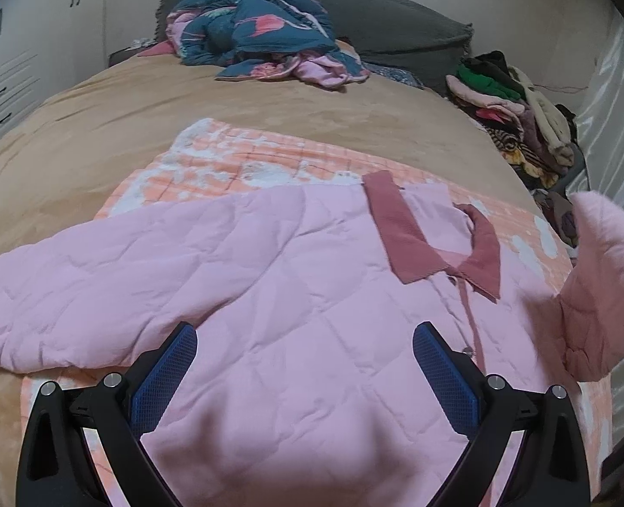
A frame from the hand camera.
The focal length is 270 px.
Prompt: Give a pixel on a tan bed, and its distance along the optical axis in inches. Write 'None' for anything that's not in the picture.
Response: (110, 121), 16.9 inches

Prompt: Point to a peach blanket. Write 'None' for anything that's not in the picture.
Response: (226, 173)

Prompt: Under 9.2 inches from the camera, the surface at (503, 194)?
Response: no

